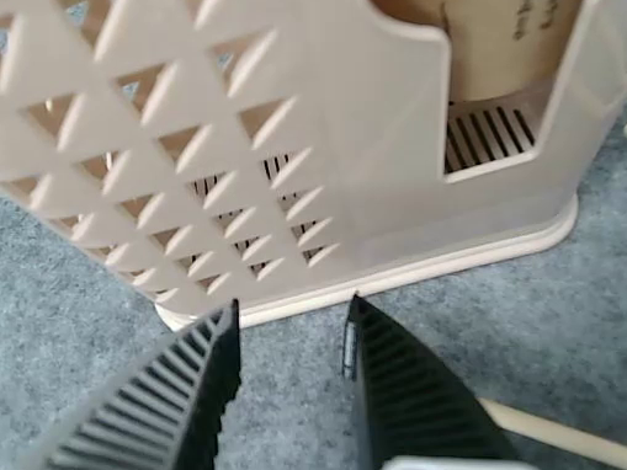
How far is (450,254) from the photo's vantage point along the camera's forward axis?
179 mm

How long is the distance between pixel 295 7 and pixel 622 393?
5.61 inches

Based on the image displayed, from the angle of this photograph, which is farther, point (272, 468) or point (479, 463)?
point (272, 468)

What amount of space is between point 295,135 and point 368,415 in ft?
0.172

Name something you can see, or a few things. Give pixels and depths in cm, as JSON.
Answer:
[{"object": "basket", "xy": [201, 108], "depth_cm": 9.5}]

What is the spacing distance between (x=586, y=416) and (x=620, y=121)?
0.101 metres

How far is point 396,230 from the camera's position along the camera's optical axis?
0.501 ft

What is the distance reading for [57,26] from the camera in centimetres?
7.5

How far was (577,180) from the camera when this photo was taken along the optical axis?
0.515ft

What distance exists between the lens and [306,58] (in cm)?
8.9

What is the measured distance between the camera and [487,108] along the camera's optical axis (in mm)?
168

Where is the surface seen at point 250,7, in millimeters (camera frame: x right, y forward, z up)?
(-9, 79, 33)

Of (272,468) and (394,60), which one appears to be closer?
(394,60)

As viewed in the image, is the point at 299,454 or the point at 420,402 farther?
the point at 299,454

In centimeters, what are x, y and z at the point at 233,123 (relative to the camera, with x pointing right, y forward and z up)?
(-1.5, 10.0, 2.0)

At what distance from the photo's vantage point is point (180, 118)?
9.6cm

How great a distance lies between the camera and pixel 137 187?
11.2 centimetres

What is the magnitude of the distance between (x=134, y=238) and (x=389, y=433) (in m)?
0.073
